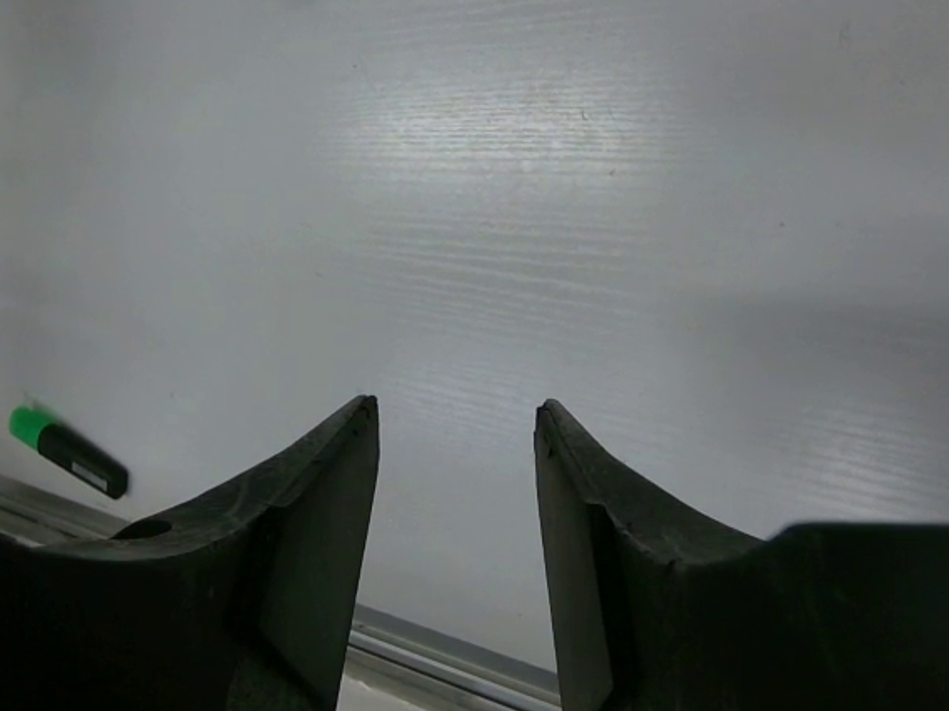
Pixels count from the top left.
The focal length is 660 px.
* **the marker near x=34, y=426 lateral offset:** 316 millimetres to the left
